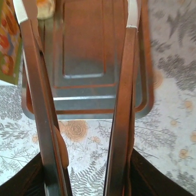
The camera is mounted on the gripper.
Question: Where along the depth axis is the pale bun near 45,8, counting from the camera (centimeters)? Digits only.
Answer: 31.7

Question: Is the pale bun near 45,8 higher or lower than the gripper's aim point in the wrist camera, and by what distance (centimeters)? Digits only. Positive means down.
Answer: -9.2

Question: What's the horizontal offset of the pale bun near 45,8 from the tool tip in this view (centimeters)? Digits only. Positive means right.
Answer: -8.1

